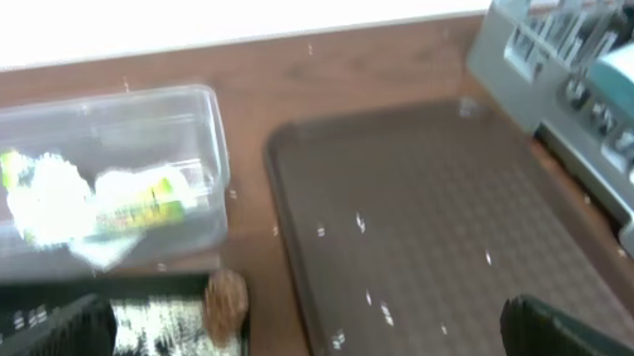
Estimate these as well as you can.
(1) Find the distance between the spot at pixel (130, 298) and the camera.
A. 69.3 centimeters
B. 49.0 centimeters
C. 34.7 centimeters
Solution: C.
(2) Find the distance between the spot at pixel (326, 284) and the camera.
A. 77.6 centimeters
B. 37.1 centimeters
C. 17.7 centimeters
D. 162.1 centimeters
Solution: B.
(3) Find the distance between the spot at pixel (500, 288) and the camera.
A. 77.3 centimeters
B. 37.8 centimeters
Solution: B.
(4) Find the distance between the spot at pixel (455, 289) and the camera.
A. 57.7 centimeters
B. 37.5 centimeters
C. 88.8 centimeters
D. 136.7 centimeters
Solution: B.
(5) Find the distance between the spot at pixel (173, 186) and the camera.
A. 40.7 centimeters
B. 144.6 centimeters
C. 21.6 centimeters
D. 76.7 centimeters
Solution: A.
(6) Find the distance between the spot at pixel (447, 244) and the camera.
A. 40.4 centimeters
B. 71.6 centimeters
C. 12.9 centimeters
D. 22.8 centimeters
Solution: A.
